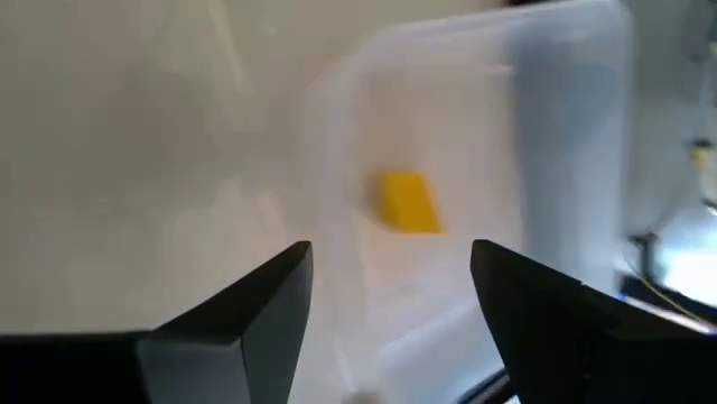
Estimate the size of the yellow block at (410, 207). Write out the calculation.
Real span ≈ 3.8 cm
Edges: (410, 172), (410, 231)
Apparent span = 231 - 172 = 59 px
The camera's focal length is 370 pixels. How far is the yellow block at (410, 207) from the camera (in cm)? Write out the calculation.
Depth = focal length · real span / apparent span = 370 · 3.8 / 59 = 23.8 cm
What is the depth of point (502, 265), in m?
0.09
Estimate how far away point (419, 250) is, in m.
0.24
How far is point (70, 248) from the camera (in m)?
0.15
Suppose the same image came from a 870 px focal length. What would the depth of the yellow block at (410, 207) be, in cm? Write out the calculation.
Depth = focal length · real span / apparent span = 870 · 3.8 / 59 = 56.0 cm
